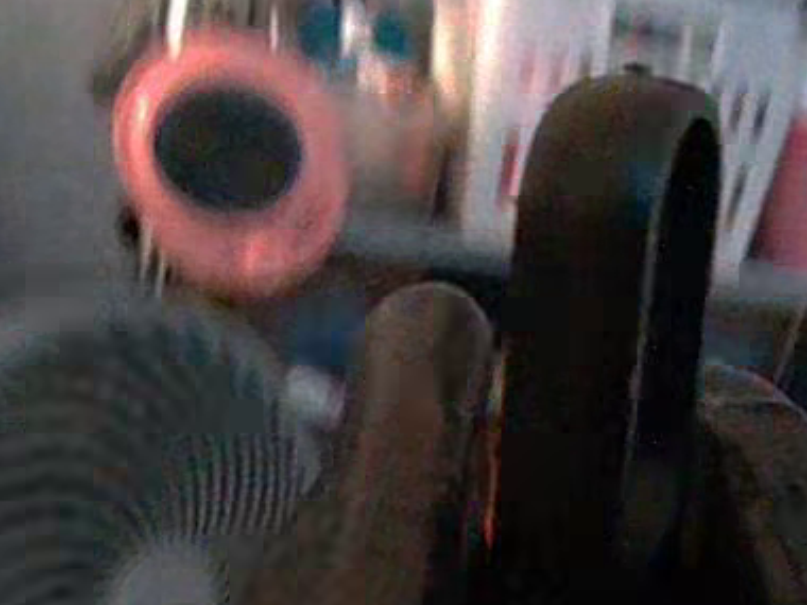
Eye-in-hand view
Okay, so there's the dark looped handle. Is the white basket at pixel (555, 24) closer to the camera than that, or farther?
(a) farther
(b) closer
a

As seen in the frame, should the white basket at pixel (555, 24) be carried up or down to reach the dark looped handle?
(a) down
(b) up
a

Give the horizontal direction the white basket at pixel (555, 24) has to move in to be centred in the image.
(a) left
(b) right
a

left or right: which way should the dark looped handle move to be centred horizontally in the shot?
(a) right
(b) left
b

